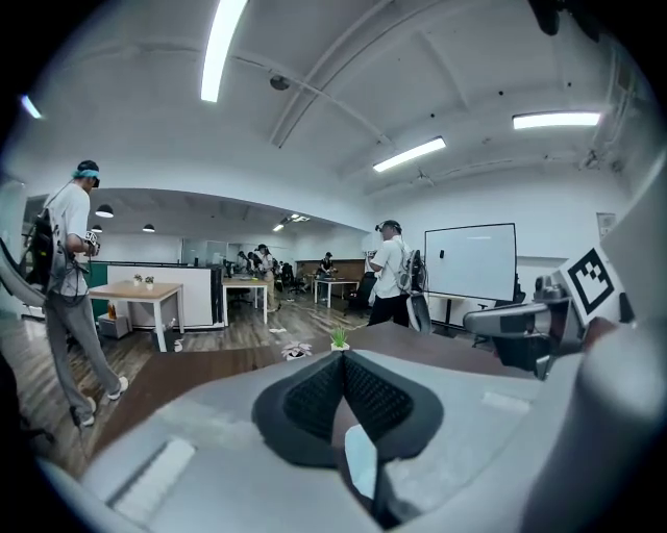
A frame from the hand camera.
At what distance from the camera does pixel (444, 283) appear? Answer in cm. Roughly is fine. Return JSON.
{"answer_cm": 181}

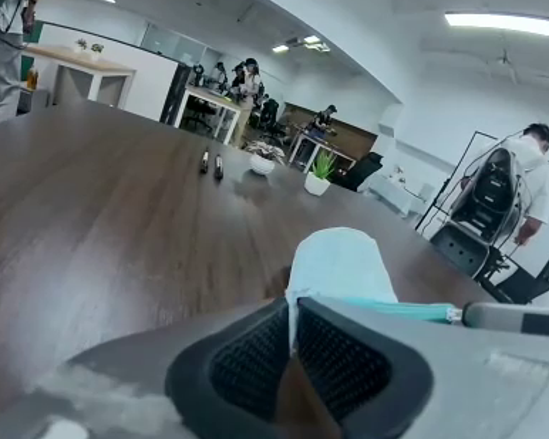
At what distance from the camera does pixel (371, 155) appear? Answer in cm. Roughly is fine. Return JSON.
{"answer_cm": 341}

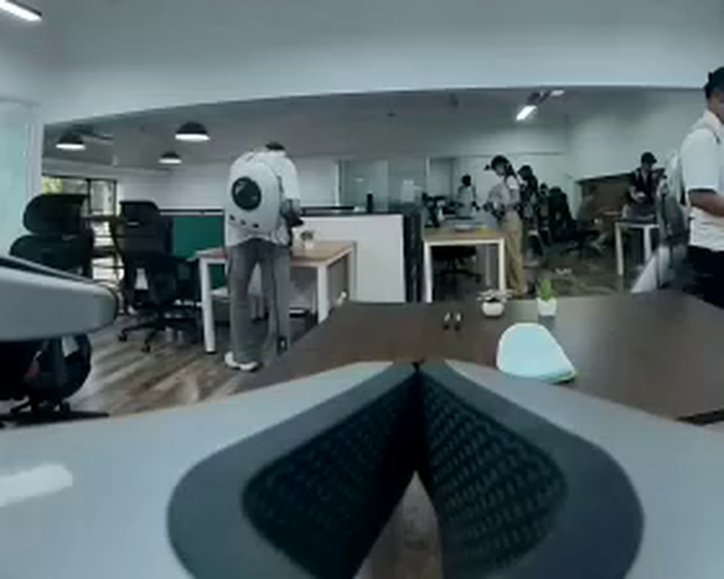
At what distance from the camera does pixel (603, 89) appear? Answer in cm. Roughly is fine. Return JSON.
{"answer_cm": 283}

